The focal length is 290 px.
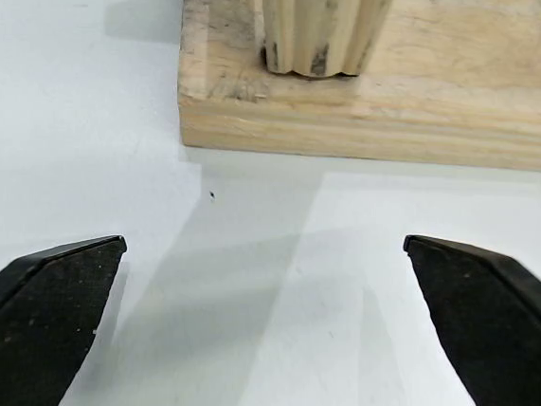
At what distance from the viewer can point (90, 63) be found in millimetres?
137

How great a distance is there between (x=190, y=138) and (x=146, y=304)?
0.069 metres

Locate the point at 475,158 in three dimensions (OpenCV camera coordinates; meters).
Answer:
(0.095, -0.020, 0.137)

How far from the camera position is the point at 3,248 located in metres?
0.099

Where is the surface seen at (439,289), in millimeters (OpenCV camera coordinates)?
(47, 24, 80)

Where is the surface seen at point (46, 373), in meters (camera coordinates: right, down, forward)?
(-0.051, 0.039, 0.062)

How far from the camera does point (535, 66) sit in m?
0.137

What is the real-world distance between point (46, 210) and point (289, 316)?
0.099 m

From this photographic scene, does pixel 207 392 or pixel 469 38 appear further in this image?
pixel 469 38

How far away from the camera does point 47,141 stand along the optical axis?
11.9 centimetres

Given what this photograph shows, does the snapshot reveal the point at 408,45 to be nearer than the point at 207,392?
No

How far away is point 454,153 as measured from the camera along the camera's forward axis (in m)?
0.133

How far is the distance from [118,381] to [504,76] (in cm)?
19.2

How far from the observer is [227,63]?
0.113 m

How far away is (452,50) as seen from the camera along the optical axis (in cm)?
13.2

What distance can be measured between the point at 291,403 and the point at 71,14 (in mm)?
199

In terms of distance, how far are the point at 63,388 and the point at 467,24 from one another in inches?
8.14

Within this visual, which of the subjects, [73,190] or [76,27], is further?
[76,27]

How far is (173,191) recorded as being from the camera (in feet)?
0.388

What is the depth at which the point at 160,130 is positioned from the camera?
0.127m

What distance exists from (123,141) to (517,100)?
0.166 metres
